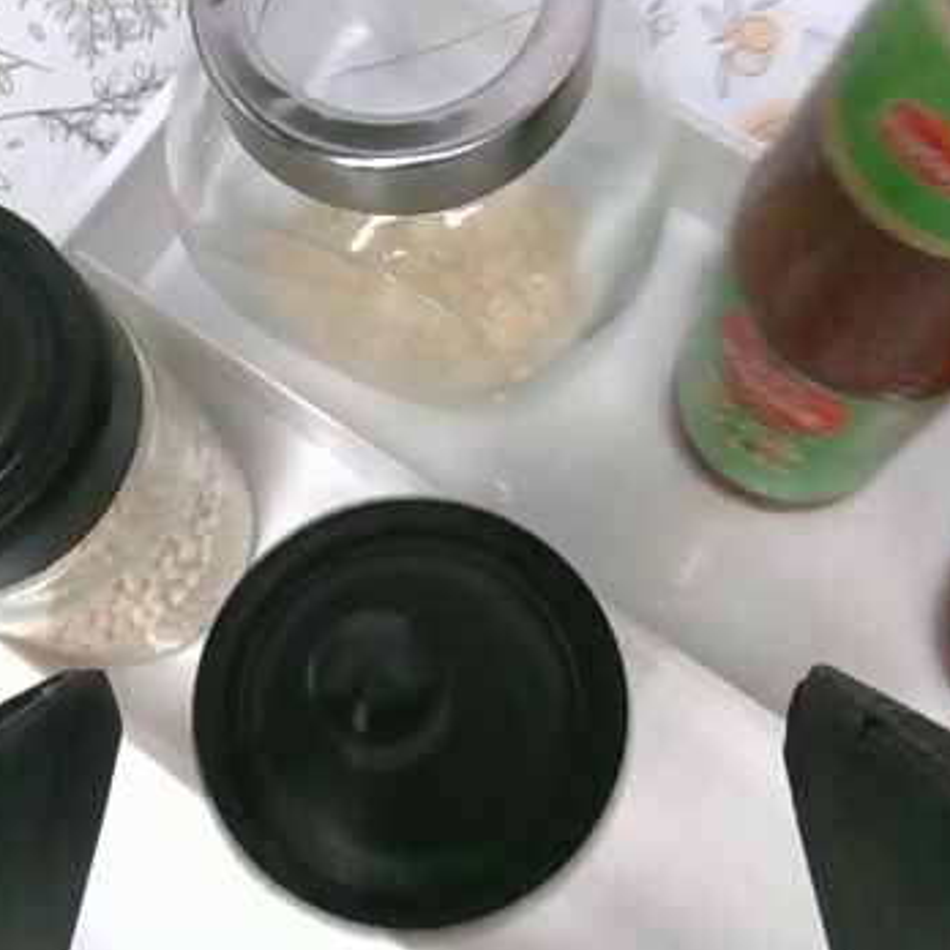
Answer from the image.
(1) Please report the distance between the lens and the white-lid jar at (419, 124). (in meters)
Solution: 0.188m
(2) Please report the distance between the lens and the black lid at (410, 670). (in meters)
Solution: 0.161m
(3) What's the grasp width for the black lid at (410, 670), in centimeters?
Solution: 6.0cm
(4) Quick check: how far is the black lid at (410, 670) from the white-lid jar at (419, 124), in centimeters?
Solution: 8.9cm
